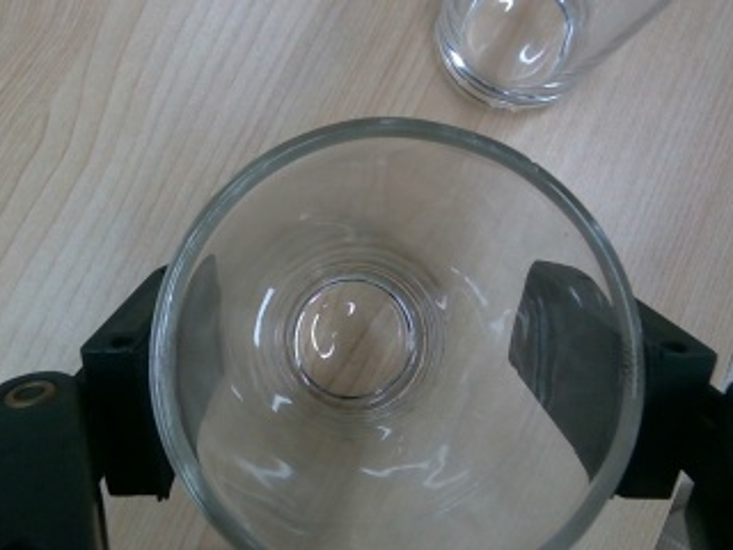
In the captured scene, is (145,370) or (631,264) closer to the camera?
(145,370)

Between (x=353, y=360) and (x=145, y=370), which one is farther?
(x=353, y=360)

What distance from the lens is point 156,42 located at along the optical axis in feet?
0.575

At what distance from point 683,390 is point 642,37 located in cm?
16.4

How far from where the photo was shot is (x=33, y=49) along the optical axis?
171mm

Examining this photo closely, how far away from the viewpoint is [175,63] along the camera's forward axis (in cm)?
17.5

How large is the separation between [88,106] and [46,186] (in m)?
0.033

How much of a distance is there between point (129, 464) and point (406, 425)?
10.6 centimetres

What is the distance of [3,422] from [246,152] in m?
0.132

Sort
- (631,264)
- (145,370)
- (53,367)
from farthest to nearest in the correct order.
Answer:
(631,264) → (53,367) → (145,370)

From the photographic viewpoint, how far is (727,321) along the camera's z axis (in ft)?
0.603

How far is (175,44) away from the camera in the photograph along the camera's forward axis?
17.6cm

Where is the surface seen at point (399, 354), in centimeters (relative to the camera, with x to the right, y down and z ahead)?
(1.1, 2.7, 17.0)

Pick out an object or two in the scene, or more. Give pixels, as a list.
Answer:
- glass [395, 344]

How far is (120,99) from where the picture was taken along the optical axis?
0.172 meters

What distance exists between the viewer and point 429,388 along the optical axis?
0.166 meters

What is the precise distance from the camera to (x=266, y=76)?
17.8cm

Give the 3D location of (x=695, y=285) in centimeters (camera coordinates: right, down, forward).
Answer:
(11.5, 0.4, 18.4)
